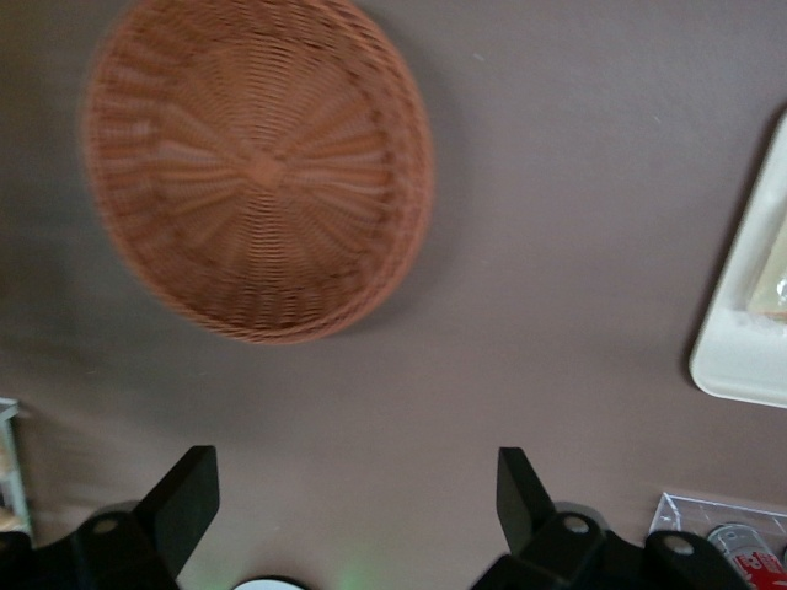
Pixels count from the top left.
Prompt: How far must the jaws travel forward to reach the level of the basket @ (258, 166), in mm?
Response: 282 mm.

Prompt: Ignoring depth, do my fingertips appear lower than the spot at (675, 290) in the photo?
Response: Yes.

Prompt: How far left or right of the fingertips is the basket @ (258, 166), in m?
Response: Left by 0.108 m.

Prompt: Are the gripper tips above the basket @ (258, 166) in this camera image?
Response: No.

